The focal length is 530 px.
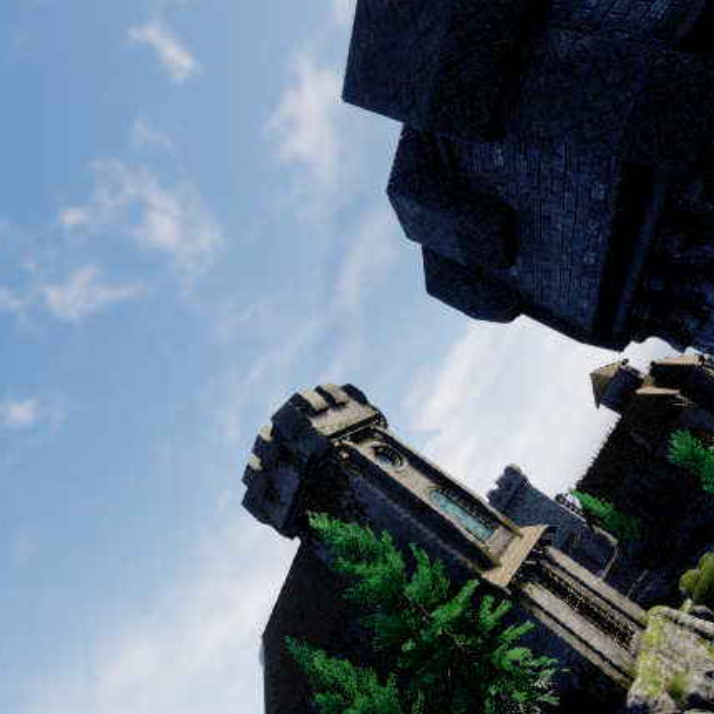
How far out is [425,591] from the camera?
812 inches

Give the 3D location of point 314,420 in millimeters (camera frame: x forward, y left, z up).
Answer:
(30858, 2453, -3559)

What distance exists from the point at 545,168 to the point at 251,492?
30.1 meters

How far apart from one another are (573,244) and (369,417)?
88.9 ft

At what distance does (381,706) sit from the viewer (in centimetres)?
2151

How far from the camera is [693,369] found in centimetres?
5548

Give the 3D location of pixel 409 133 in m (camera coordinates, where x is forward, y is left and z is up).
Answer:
(7.91, -0.80, 3.43)

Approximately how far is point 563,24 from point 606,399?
6278 cm

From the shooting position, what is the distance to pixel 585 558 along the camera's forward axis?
76.8 meters

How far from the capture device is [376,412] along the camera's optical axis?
113 ft

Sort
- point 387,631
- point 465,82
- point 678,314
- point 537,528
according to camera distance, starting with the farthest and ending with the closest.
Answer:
1. point 537,528
2. point 387,631
3. point 678,314
4. point 465,82

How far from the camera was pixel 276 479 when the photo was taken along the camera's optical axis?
31.3 m

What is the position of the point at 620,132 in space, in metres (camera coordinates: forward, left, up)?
(4.73, -2.36, 2.03)

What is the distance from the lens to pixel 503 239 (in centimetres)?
738

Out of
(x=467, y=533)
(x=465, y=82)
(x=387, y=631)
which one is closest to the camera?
(x=465, y=82)

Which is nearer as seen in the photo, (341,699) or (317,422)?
(341,699)

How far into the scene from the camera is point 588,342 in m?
9.28

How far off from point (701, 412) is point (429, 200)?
186ft

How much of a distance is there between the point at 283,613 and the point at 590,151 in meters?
37.7

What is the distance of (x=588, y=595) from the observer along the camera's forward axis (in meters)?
26.6

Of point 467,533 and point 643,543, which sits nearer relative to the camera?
point 467,533

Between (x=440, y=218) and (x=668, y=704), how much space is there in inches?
912

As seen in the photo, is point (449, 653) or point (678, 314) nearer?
point (678, 314)
